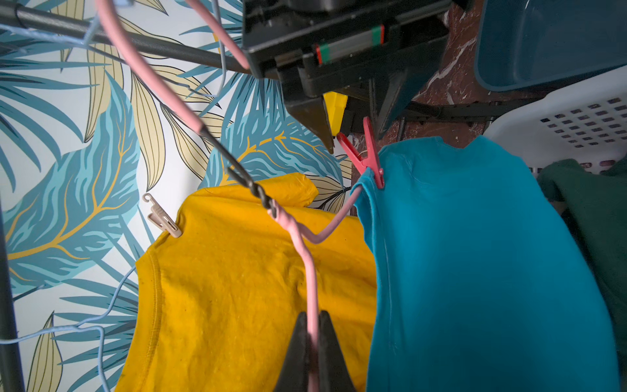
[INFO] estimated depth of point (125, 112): 539mm.
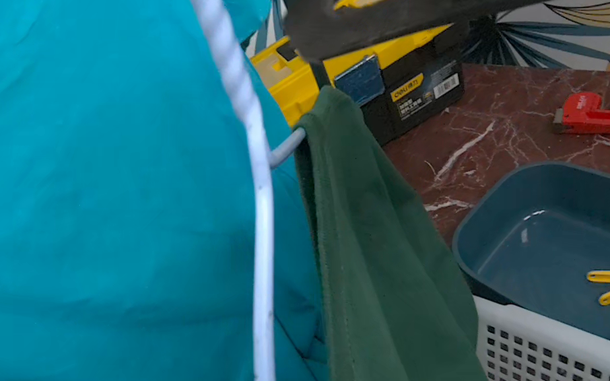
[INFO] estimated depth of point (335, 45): 129mm.
